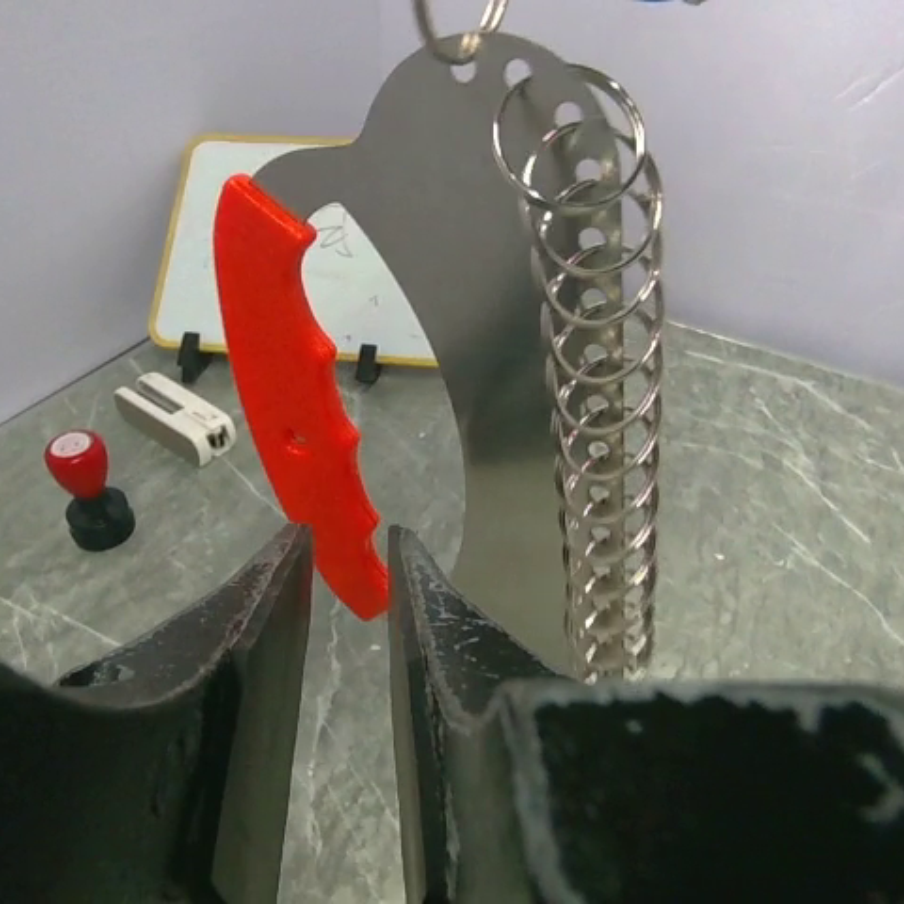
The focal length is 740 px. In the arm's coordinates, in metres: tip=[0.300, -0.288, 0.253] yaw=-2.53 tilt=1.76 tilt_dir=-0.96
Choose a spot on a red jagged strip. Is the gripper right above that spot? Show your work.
Red jagged strip: pixel (290, 396)
Where the gripper would land: (384, 550)
Error right in the image: about -0.021 m
Error up in the image: about 0.032 m
Image right, in the arm's axes = (cos(yaw), sin(yaw)) = (cos(-2.53), sin(-2.53)) = (-0.819, -0.574)
Image up, in the arm's axes = (-sin(yaw), cos(yaw)) = (0.574, -0.819)
Move = error right * image right + error up * image up = -0.021 * (-0.819, -0.574) + 0.032 * (0.574, -0.819) = (0.036, -0.014) m
Target = tip + move = (0.300, -0.288) + (0.036, -0.014) = (0.336, -0.302) m
Length of the move = sqrt(0.036^2 + (-0.014)^2) = 0.039 m
Lined up (within 0.02 m)? 0.039 >= 0.02, so no
